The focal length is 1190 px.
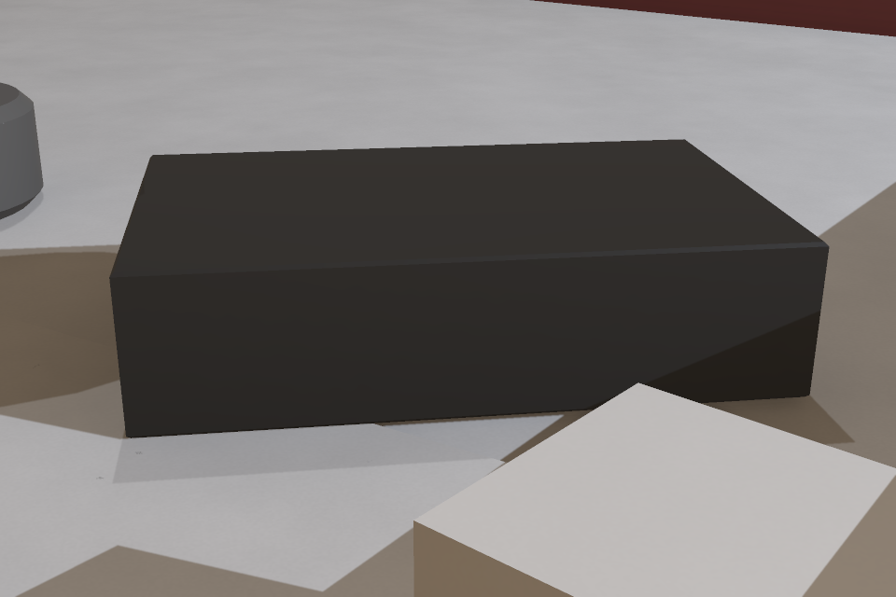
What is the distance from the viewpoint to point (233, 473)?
0.742ft

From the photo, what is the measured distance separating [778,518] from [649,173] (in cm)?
17.5

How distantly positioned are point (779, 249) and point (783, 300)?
12mm

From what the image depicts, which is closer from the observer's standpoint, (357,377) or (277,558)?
(277,558)

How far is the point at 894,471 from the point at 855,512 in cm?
1.2

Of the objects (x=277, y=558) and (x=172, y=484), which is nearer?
(x=277, y=558)

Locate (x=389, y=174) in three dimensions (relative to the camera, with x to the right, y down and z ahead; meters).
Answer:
(-0.014, -0.030, 0.291)

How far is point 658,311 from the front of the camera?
0.245 m

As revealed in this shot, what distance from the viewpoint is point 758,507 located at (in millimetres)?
130

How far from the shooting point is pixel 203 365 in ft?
0.770

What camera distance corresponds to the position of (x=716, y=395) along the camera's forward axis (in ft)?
0.834

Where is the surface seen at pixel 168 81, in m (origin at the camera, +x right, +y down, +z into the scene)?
(-0.137, -0.107, 0.583)

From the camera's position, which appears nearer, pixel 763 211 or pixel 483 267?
pixel 483 267

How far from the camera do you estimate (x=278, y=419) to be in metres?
0.241

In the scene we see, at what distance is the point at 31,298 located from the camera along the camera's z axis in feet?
1.028

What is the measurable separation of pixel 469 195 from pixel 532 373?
0.166ft

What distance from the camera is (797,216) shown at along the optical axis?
385 mm
